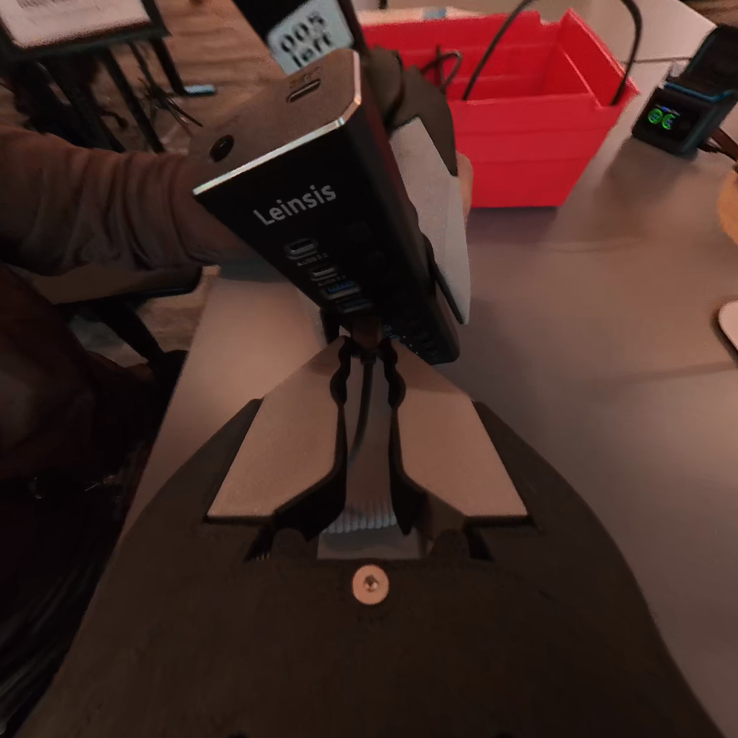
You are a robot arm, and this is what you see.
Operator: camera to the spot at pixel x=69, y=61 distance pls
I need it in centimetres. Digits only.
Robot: 180.2
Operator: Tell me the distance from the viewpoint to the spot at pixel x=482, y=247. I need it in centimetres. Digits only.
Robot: 32.1
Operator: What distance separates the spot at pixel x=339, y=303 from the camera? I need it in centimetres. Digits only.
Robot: 12.6
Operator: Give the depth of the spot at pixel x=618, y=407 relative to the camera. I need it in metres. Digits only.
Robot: 0.229
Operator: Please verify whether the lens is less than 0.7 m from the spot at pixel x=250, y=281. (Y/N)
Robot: Y
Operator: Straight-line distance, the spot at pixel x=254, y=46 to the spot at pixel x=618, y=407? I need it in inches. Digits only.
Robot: 163.6
